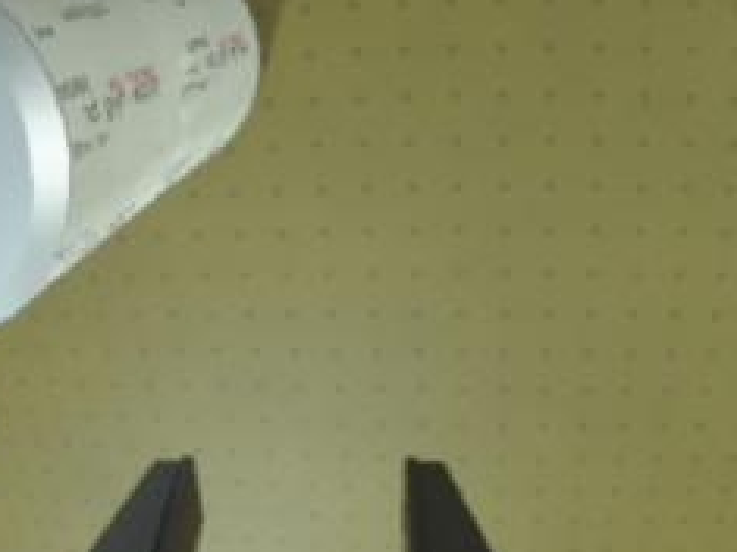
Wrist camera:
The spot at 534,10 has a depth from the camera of 21 cm.
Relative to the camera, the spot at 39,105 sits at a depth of 11 cm.
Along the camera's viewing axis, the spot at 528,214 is 23 cm out.
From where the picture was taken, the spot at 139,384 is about 27 cm away.
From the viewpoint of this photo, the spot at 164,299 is 26 cm away.
